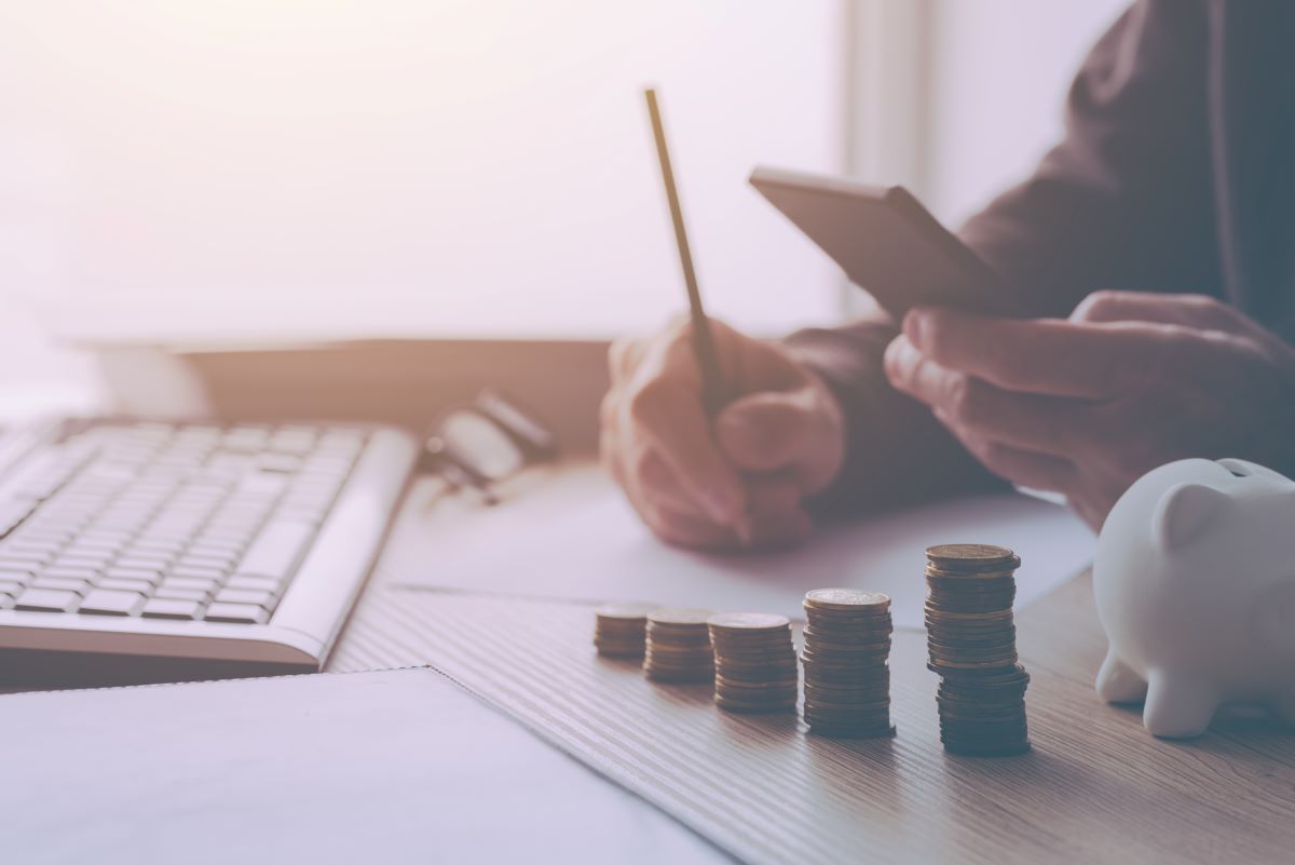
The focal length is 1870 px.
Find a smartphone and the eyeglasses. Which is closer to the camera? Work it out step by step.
Smartphone: at (886, 244), depth ≈ 61.1 cm
Eyeglasses: at (486, 444), depth ≈ 97.9 cm
Comparison: 61.1 < 97.9
Answer: smartphone
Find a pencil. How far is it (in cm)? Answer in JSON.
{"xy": [691, 276], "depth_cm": 73.2}
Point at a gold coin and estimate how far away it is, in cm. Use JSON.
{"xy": [967, 556], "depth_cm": 52.6}
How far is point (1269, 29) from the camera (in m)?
0.871
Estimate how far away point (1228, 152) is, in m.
0.878
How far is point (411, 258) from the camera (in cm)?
111.2
